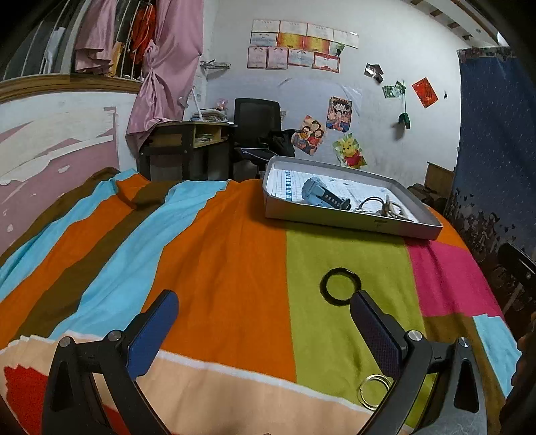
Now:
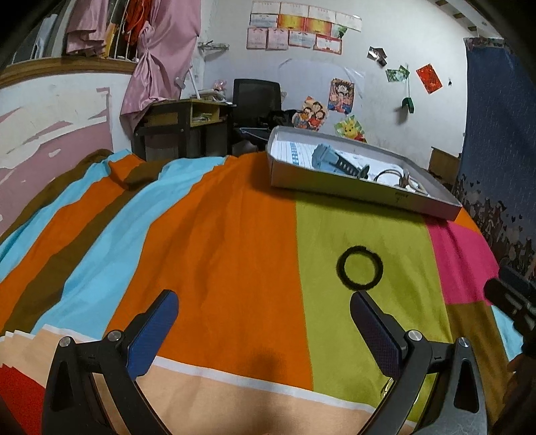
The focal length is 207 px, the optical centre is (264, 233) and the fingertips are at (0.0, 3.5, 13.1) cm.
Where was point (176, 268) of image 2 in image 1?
[187, 287]
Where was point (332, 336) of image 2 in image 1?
[314, 340]
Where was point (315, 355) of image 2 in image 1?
[300, 355]
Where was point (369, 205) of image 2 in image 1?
[351, 231]
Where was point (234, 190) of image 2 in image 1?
[235, 219]
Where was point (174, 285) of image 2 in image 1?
[185, 300]
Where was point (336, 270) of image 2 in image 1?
[319, 288]
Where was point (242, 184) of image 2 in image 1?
[241, 214]
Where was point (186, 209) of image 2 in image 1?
[193, 235]
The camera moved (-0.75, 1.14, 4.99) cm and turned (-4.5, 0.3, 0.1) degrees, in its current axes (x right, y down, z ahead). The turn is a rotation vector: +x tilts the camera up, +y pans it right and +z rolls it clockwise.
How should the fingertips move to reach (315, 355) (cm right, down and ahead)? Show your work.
In image 1: (300, 355)
Lens distortion: too large to triangulate
Depth by eye ≈ 15.4 cm
Right of the camera ≈ 4.5 cm
Down from the camera ≈ 10.7 cm
From the fingertips = (right, down, depth) − fingertips = (4.5, 10.7, 15.4) − (0.0, 3.5, 13.1) = (4.5, 7.2, 2.3) cm
If I closed now, would that point be between the fingertips? no
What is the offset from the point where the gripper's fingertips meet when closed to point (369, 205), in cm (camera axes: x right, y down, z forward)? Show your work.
In image 1: (351, 231)
Lens distortion: too large to triangulate
Depth by eye ≈ 25.9 cm
Right of the camera ≈ 14.4 cm
Down from the camera ≈ -3.8 cm
From the fingertips = (right, down, depth) − fingertips = (14.4, -3.8, 25.9) − (0.0, 3.5, 13.1) = (14.4, -7.3, 12.8) cm
If I closed now, would that point be between the fingertips? no
